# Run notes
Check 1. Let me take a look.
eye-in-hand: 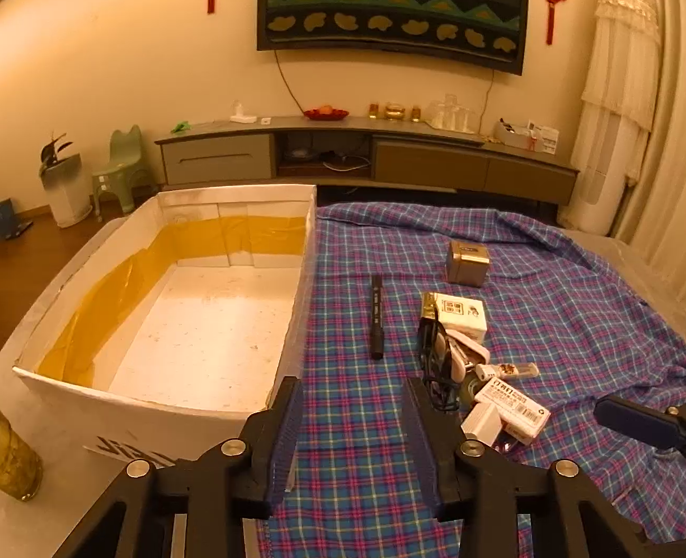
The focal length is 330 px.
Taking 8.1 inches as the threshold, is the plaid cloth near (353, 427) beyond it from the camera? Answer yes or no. yes
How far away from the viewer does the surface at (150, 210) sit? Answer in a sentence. I'd estimate 14.7 inches.
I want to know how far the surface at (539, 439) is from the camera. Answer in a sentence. It's 9.6 inches away.
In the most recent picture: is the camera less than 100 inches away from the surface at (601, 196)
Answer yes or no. yes
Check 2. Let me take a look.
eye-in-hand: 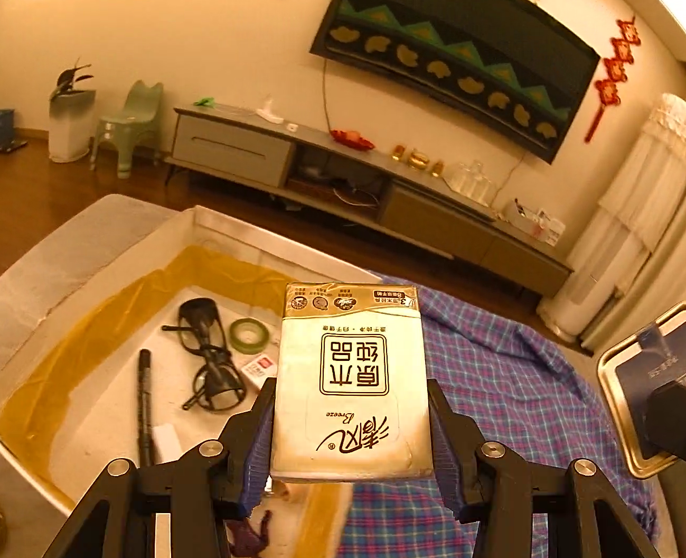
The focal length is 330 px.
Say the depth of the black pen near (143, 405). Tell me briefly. Maybe 9.6 inches.
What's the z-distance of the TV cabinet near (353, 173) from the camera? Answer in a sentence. I'd estimate 67.7 inches.
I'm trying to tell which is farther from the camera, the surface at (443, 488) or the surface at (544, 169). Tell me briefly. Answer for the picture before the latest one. The surface at (544, 169), by depth.
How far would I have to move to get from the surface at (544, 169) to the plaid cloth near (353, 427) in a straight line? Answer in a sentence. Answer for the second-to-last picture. It's about 68.0 inches.
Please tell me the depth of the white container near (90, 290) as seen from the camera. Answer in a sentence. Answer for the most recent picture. The white container near (90, 290) sits about 7.7 inches away.
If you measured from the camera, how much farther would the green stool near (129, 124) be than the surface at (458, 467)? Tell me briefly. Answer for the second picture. 49.3 inches, approximately.
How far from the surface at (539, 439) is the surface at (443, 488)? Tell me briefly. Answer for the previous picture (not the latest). 10.4 inches or so.
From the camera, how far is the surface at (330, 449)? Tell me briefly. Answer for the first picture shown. Maybe 9.7 inches.
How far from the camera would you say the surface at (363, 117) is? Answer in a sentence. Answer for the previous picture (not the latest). I'd say 64.8 inches.
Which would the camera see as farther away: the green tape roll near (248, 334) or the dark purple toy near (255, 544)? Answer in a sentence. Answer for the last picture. My answer is the green tape roll.
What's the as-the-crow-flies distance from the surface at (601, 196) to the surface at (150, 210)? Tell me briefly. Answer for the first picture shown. Just about 80.7 inches.
